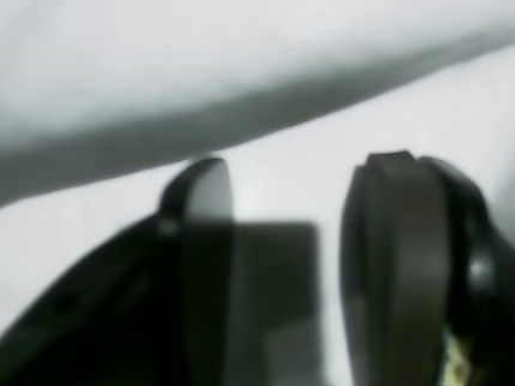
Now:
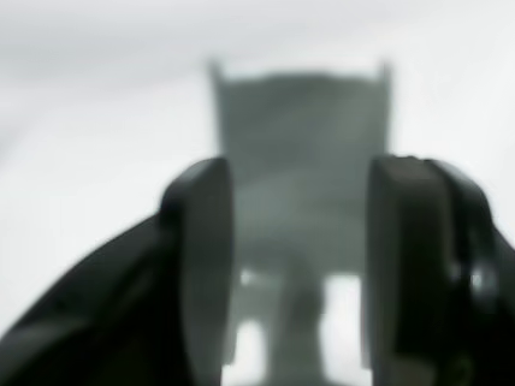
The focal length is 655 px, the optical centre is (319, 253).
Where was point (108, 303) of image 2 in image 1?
on the gripper
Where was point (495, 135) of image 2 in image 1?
out of view
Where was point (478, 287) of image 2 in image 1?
on the gripper
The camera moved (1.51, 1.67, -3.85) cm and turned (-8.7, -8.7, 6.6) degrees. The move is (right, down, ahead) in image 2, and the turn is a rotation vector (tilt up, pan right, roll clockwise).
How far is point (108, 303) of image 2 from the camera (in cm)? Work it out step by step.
In image 1: it moves with the camera, so can't triangulate
Estimated depth ≈ 8.2 cm
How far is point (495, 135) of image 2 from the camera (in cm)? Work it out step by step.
In image 1: out of view, so can't triangulate
Estimated depth ≈ 12.6 cm
